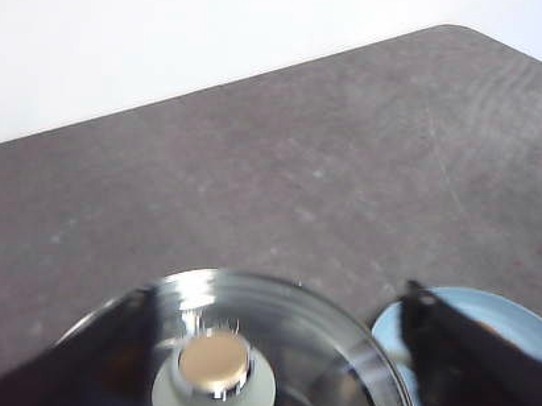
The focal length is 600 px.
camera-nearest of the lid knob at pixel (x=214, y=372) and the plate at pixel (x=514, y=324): lid knob
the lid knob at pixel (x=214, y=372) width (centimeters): 3.9
